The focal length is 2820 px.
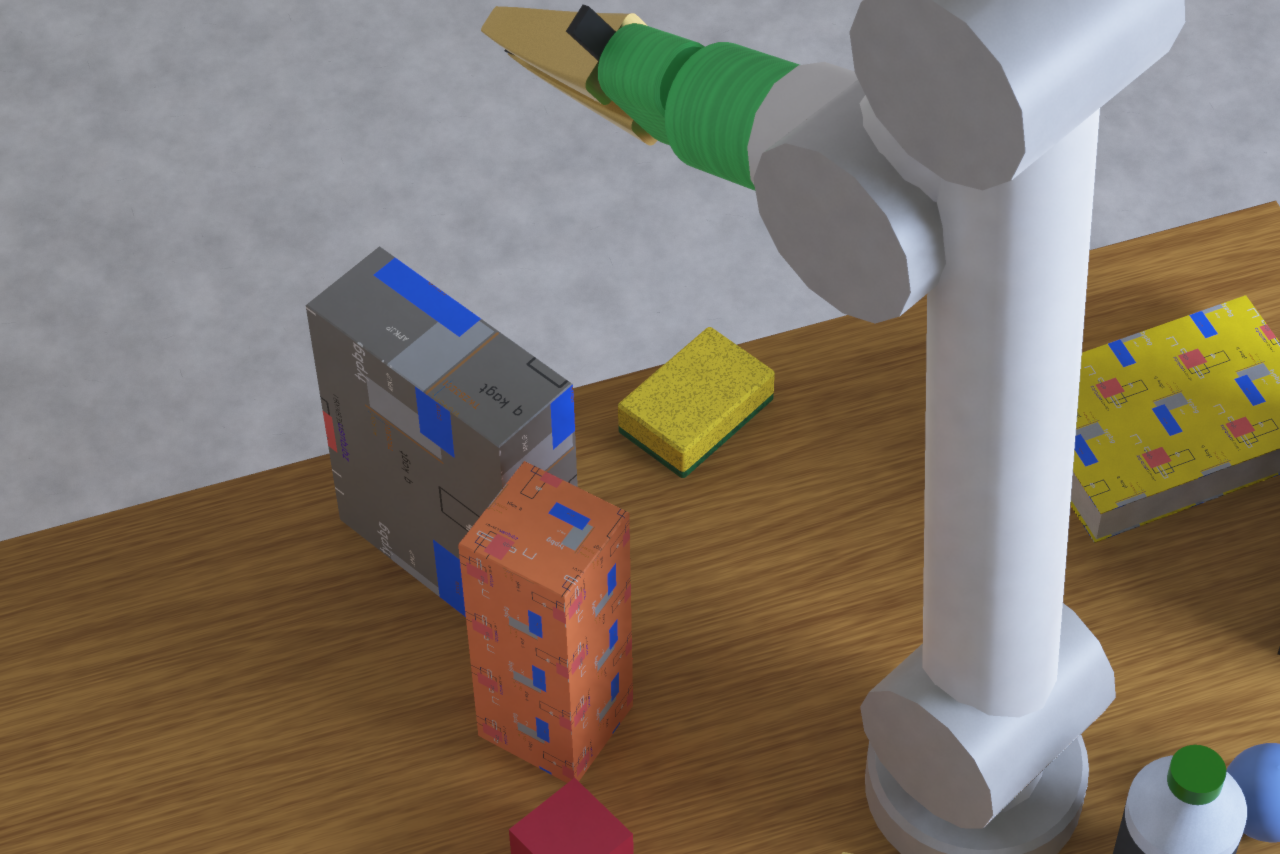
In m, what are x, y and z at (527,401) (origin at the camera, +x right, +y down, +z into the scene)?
(-0.062, -0.014, 1.566)

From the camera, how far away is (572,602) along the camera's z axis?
1515mm

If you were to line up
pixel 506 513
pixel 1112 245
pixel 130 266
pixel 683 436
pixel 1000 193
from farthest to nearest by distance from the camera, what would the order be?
pixel 130 266 > pixel 1112 245 > pixel 683 436 > pixel 506 513 > pixel 1000 193

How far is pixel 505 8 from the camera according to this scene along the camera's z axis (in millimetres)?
1518

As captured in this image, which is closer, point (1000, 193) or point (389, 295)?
point (1000, 193)

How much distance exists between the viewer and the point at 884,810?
161.7 centimetres

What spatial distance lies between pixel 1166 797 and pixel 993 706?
4.20 inches

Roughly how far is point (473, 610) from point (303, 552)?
0.753 ft

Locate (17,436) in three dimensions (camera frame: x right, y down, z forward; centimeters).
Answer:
(-62.1, 0.9, 281.3)

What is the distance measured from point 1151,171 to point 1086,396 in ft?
4.181

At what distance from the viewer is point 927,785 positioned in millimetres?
1577

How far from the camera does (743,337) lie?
2.881 meters

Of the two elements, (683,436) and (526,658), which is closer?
(526,658)

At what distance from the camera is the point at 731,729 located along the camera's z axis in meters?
1.684

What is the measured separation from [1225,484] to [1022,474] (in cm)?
44.5

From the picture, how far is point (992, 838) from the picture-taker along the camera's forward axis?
1.599 metres

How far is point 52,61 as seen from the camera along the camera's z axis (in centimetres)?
312.7
